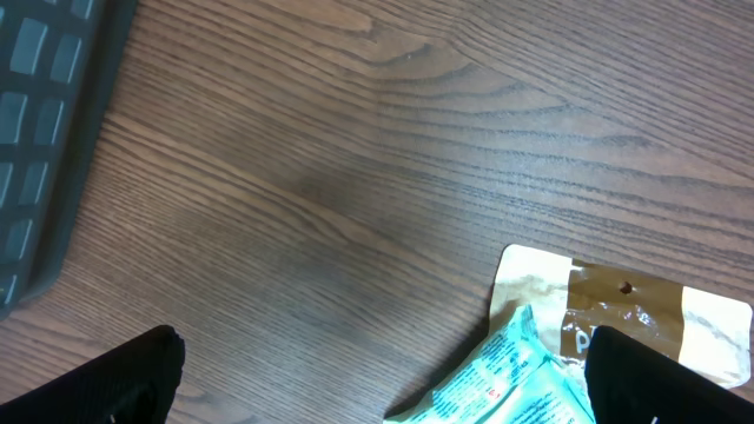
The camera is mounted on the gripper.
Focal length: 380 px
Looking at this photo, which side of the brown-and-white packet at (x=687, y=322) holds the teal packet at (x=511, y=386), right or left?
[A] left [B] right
A
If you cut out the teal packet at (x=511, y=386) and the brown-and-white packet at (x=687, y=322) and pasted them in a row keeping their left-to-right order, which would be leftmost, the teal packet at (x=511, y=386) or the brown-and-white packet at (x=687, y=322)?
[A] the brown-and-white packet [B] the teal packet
B
